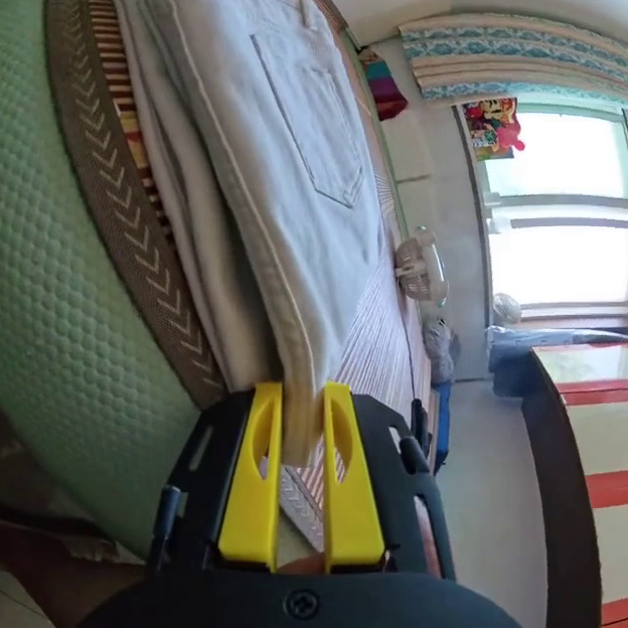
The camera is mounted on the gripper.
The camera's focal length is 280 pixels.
Is it point [528, 355] or point [130, 201] that's closer to the camera?
Answer:
point [130, 201]
For this image, determine the depth of point [475, 444]. [metres]
Answer:
2.40
What distance separates point [517, 516] from the camera, in metres?
Answer:
1.57
Find the depth of point [478, 309]. [metres]
Answer:
2.87
How far off is point [517, 516] from point [478, 309], in metres?
Answer:
2.12
